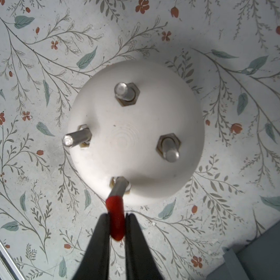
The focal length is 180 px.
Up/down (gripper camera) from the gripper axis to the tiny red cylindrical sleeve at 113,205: up
